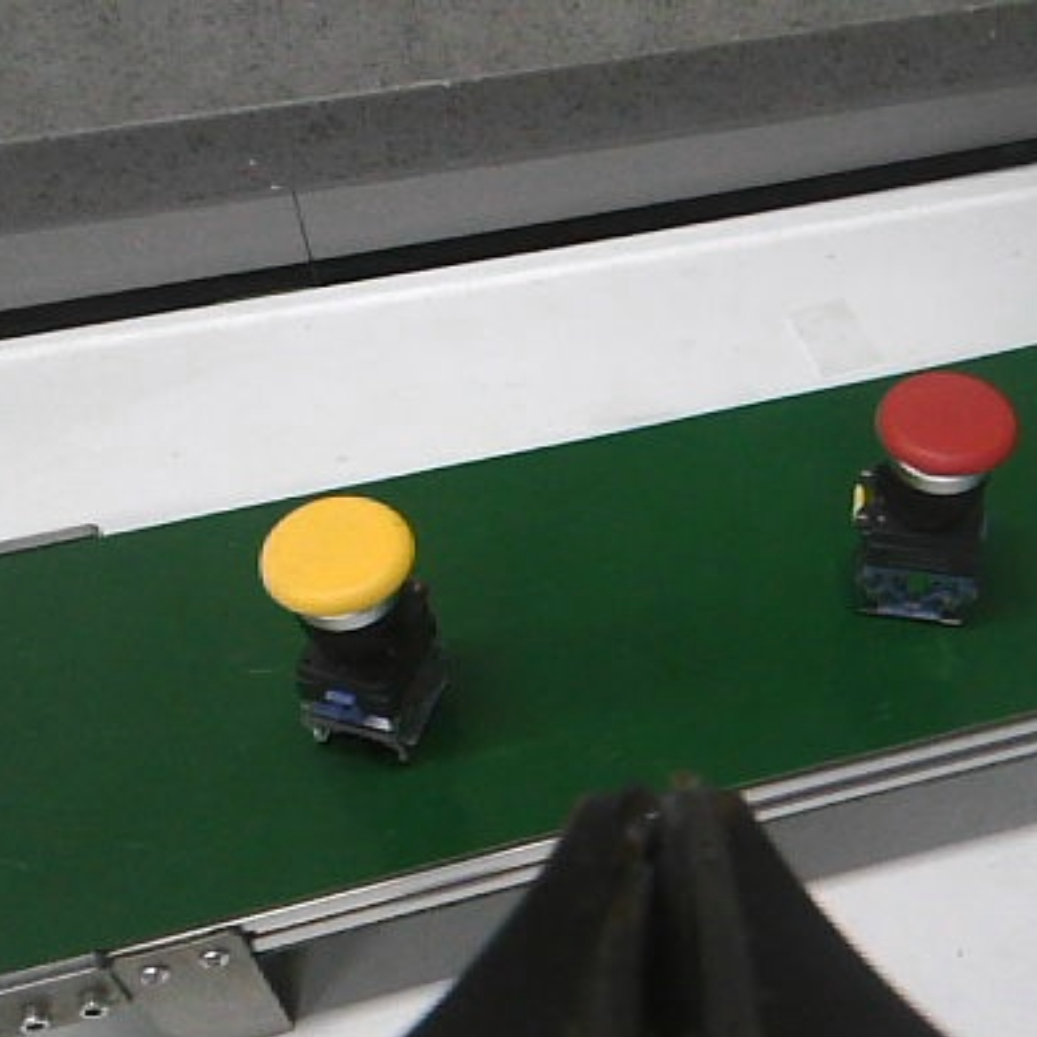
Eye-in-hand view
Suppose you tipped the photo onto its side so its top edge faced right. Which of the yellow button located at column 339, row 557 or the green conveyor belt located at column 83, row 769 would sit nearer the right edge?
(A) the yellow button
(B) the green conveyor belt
A

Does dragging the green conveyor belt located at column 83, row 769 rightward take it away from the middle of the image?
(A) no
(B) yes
A

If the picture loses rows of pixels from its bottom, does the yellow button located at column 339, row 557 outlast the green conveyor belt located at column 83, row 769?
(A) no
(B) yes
B

